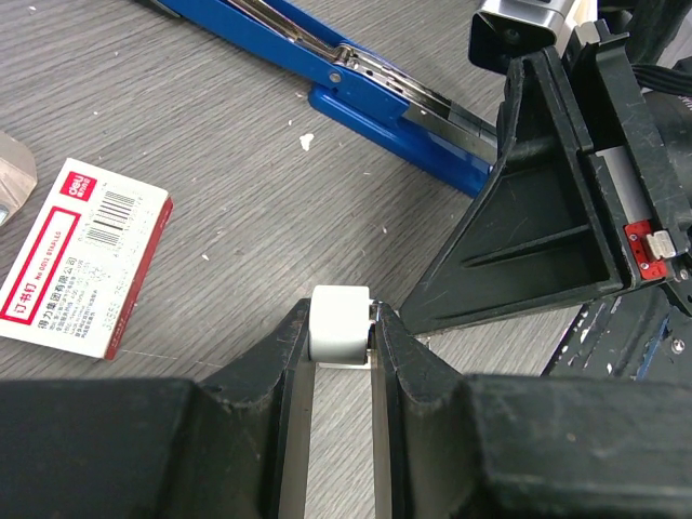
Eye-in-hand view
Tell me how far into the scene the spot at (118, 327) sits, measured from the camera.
approx. 15.5 centimetres
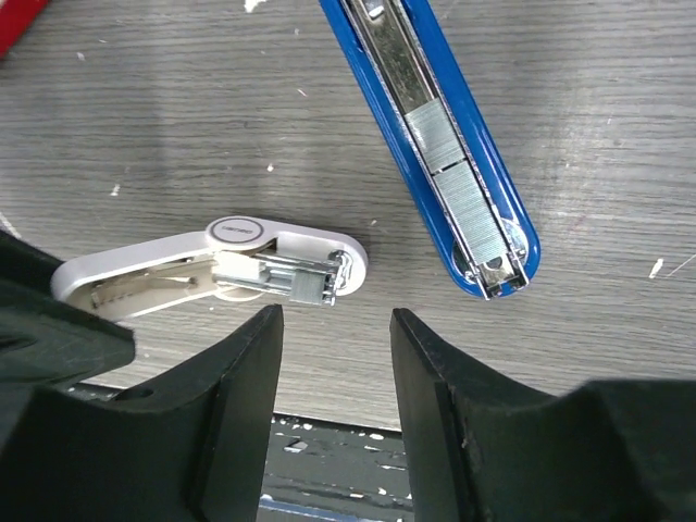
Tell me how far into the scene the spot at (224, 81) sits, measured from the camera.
approx. 17.3 centimetres
